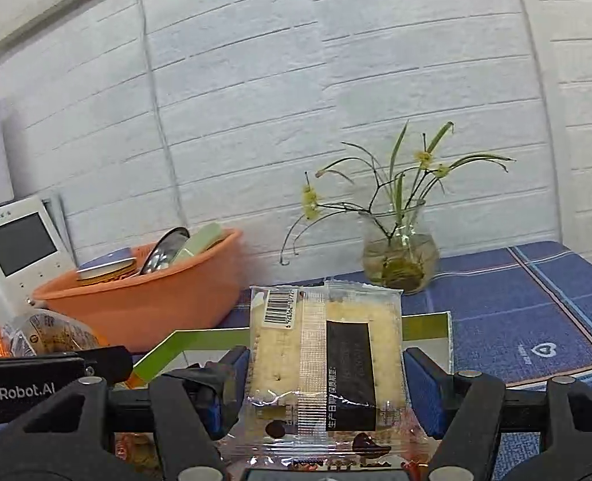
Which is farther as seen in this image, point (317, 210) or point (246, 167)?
point (246, 167)

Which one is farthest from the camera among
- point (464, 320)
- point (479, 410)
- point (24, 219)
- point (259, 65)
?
point (24, 219)

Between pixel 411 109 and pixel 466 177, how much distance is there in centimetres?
14.4

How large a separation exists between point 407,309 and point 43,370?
1.544 feet

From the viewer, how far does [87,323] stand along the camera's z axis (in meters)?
0.566

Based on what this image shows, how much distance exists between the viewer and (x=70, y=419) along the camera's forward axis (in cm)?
7.4

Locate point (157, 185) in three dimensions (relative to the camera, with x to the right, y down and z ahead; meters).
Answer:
(-0.263, -0.104, 0.777)

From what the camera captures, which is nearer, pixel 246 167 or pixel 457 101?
pixel 457 101

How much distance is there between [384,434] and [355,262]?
620 mm

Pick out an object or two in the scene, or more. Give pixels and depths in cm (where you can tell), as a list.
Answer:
- green box (167, 347): 41.5 cm
- clear cracker packet (328, 352)

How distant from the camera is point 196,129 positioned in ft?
2.414

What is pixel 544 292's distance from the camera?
466 mm

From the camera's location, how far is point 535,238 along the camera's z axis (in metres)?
0.654

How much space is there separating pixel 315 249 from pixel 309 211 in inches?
5.05

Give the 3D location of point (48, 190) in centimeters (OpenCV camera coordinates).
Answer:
(-55.2, -11.3, 83.5)

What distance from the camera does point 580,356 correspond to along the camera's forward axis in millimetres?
317

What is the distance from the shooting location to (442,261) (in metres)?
0.686

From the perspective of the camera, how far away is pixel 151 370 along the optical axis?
385 millimetres
